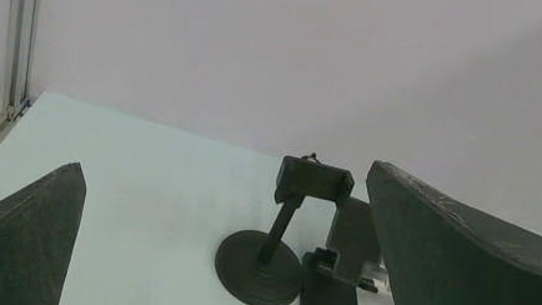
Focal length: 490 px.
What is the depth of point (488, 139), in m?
0.791
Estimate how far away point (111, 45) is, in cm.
74.8
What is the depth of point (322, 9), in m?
0.701
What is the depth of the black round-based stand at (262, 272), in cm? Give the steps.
True size: about 11.1 cm
Endpoints: (220, 245), (298, 295)
Size in pixels = sqrt((298 - 220)^2 + (295 - 245)^2) = 93 px
Depth = focal length * true size / size in pixels = 490 * 11.1 / 93 = 58.5 cm
